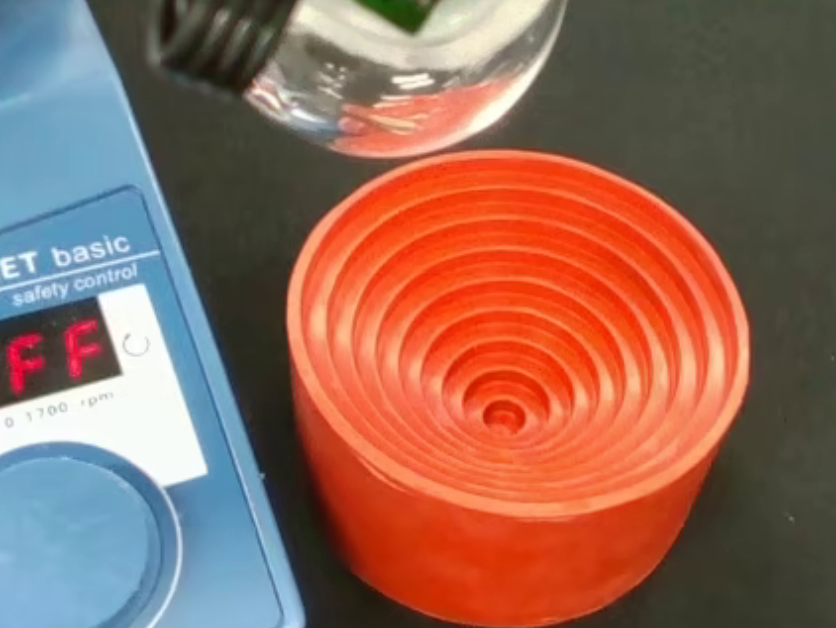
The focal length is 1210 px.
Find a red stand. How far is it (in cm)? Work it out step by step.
Position in the image: (512, 381)
Opposite edges: (518, 153), (518, 627)
Size in the image = 627 - 153 = 474 px
Physical size ≈ 10.7 cm
Depth = focal length * physical size / size in the image = 1210 * 10.7 / 474 = 27.3 cm
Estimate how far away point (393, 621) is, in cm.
25.4
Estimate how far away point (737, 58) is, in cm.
37.9
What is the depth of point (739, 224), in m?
0.338
